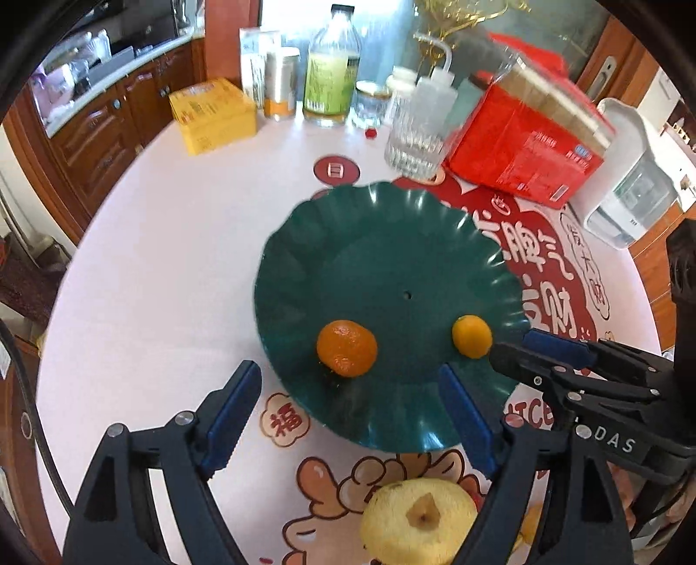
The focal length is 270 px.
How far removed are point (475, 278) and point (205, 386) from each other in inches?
10.15

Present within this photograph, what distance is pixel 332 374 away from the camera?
17.9 centimetres

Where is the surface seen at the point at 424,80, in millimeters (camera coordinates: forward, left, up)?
(278, -112, 306)

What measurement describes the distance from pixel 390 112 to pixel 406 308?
1.026 feet

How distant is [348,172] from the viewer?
0.297 m

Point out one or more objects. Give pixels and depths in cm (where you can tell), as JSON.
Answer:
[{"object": "yellow pear", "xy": [420, 522]}, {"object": "yellow box", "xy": [213, 113], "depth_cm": 25.2}, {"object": "dark orange tangerine", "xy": [347, 348], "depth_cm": 16.2}]

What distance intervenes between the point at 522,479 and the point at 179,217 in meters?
0.316

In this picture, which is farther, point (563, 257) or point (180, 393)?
point (563, 257)

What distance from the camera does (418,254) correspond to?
0.805 ft

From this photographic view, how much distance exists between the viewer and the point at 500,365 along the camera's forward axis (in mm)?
138

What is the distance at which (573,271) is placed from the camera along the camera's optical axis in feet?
1.008

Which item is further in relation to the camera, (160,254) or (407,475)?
(160,254)

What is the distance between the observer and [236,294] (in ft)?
0.680

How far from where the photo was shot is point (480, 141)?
0.271m

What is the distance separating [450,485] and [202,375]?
0.188 m

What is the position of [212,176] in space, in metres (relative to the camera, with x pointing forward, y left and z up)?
(0.264, 0.158, 0.139)

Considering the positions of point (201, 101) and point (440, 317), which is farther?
point (201, 101)

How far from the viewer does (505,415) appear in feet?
0.239
